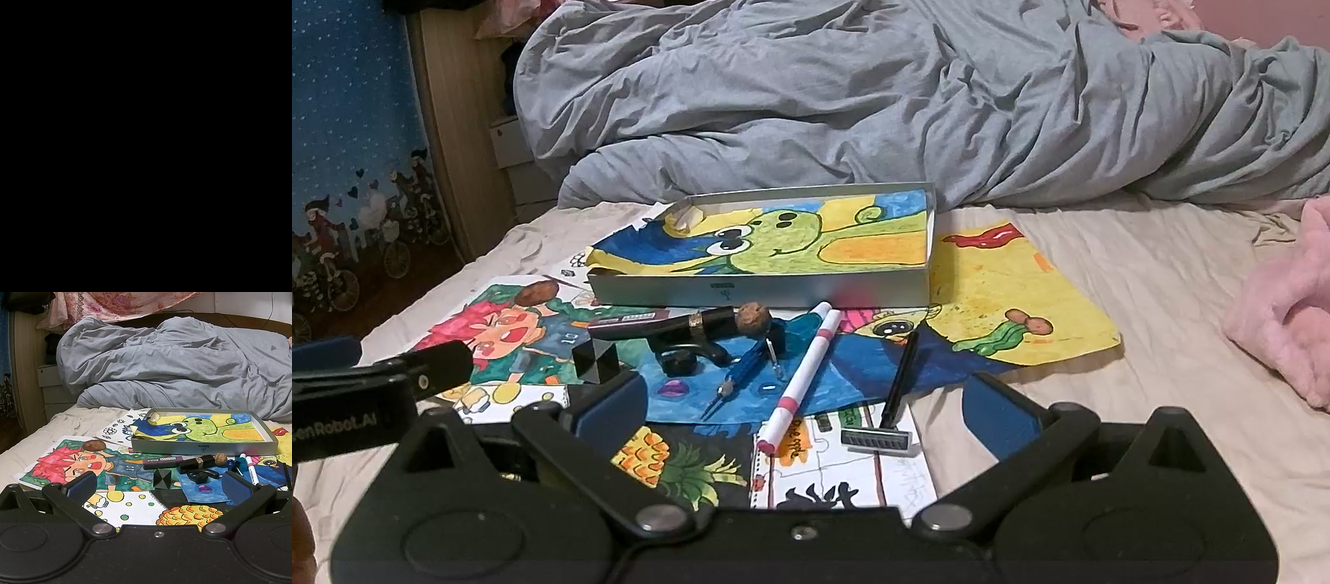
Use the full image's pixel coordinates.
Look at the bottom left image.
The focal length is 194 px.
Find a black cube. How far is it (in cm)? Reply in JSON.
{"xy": [162, 478], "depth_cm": 33.6}
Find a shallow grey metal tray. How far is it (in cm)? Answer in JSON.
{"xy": [203, 448], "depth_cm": 42.2}
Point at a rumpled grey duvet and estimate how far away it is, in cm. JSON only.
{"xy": [195, 372], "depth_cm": 69.4}
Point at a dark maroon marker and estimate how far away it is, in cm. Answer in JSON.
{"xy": [160, 462], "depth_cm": 39.2}
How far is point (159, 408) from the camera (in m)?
0.673
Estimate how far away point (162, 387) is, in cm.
72.8
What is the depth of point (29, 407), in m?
1.071
